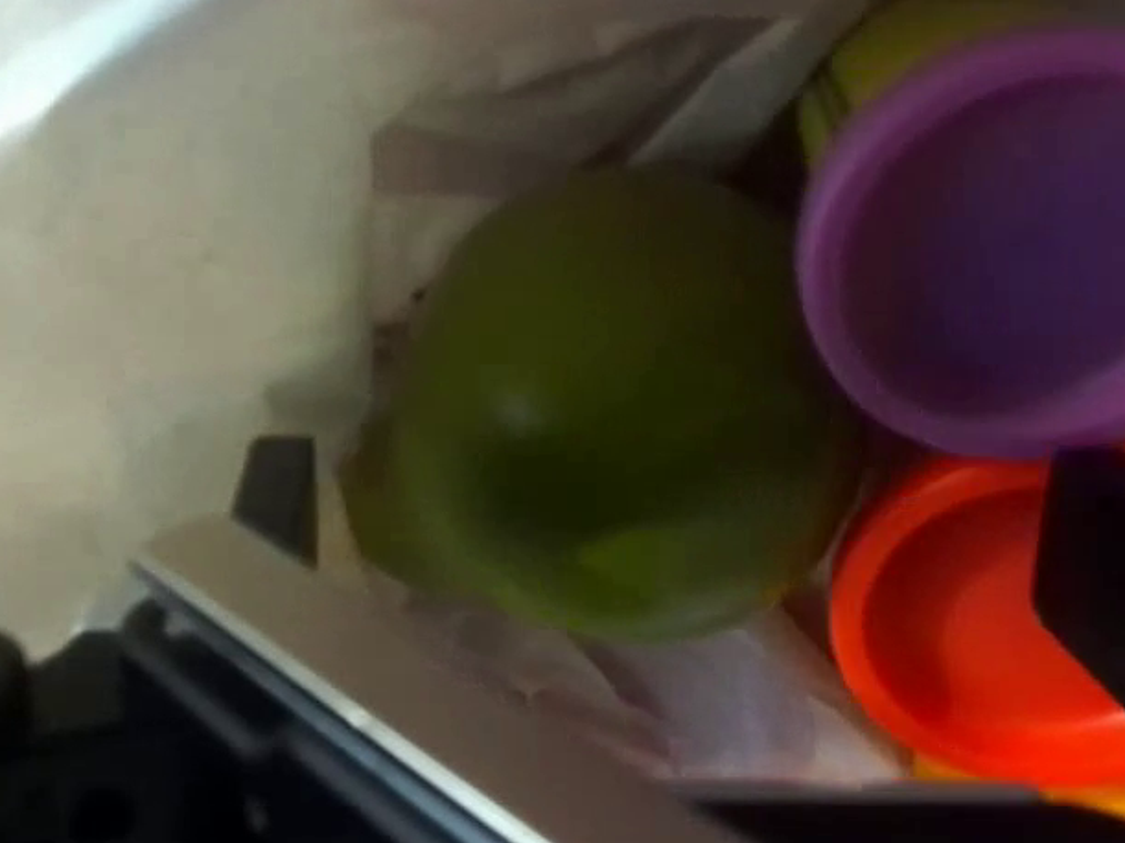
<question>I'm wondering whether the round green fruit at pixel (632, 400) is less wide than 4 cm. True or false? Write "n/a" for anything that's not in the picture.</question>
<answer>False.</answer>
<question>Depth estimate for the orange-lidded tub at pixel (982, 634), please. In cm, please. Digits only. Write "n/a" for anything that's not in the picture.</question>
<answer>17</answer>
<question>Estimate the distance from the camera to the purple-lidded tub at pixel (1044, 243). In cm, please. Digits only. Write "n/a" for anything that's not in the picture.</question>
<answer>14</answer>
